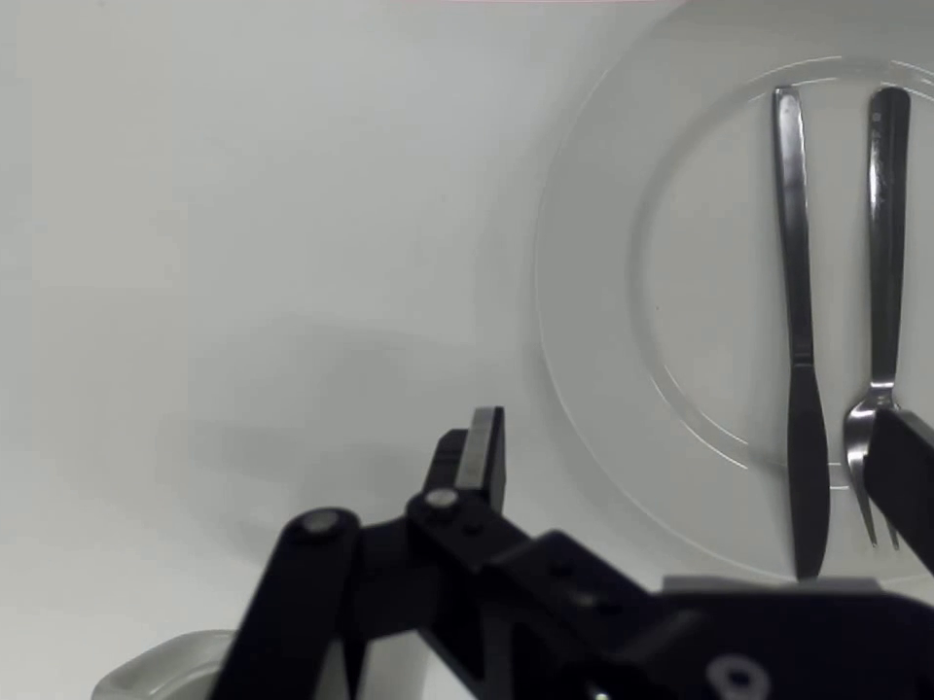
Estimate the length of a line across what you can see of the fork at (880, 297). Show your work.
True size ≈ 17.9 cm
Edges: (862, 516), (898, 88)
Size in the image = √((898 - 862)² + (516 - 88)²) = 430 px
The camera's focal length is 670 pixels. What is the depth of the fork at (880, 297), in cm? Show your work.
Distance from the camera = focal length × true size / size in the image = 670 × 17.9 / 430 = 27.9 cm
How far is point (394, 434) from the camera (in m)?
0.303
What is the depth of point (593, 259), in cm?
28.0
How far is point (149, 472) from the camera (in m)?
0.310
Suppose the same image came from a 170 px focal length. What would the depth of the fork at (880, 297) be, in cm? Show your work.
Distance from the camera = focal length × true size / size in the image = 170 × 17.9 / 430 = 7.1 cm
